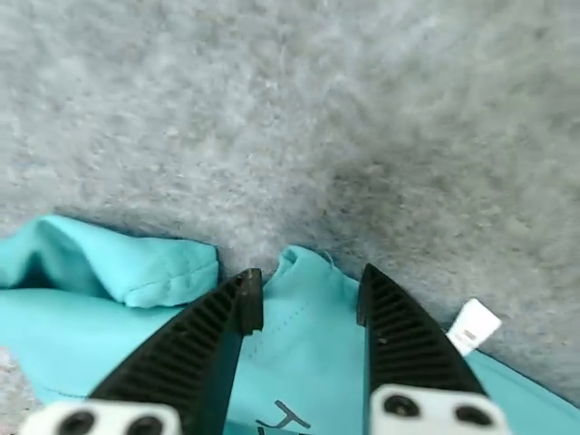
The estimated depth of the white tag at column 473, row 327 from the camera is 14 cm.
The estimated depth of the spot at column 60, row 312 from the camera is 12 cm.
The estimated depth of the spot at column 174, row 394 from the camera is 8 cm.
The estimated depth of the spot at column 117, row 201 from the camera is 12 cm.
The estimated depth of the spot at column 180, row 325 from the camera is 10 cm.
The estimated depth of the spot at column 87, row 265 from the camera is 12 cm.
